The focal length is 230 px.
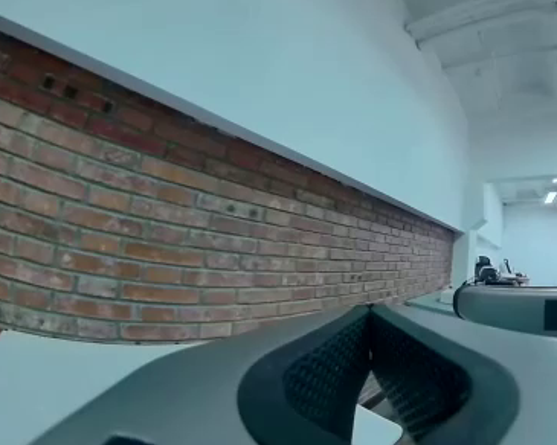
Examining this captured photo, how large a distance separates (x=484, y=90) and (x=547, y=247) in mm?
5112

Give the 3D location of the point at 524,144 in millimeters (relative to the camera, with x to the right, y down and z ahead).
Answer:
(2715, -863, 1515)

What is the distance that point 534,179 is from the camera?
1456 millimetres

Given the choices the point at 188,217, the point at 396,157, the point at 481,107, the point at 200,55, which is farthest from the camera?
the point at 481,107

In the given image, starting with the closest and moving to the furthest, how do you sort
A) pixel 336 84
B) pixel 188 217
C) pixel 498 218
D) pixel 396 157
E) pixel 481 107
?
pixel 188 217, pixel 336 84, pixel 396 157, pixel 481 107, pixel 498 218

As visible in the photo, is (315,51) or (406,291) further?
(406,291)

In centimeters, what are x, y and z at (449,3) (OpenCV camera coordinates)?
(118.4, -175.9, 98.0)

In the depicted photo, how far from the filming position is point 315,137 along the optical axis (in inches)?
31.73

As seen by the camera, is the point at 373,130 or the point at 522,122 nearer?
the point at 373,130

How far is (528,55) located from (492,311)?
2.706 m

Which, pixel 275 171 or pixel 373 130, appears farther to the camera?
pixel 373 130

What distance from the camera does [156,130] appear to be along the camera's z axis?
665 mm

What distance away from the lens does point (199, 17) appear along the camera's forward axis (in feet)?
1.774

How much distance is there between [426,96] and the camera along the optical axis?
1.358 metres

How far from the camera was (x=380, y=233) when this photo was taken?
1282 mm

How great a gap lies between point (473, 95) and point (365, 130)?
2.265m

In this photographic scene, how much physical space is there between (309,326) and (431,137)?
1.851 m

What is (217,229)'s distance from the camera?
78.9 centimetres

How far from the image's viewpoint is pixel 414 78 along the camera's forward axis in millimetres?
1234

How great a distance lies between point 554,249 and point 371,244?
20.834ft

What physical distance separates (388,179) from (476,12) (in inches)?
54.45

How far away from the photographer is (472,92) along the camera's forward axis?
1.740 m

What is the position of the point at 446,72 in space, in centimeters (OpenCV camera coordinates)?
(162.3, -157.7, 162.2)
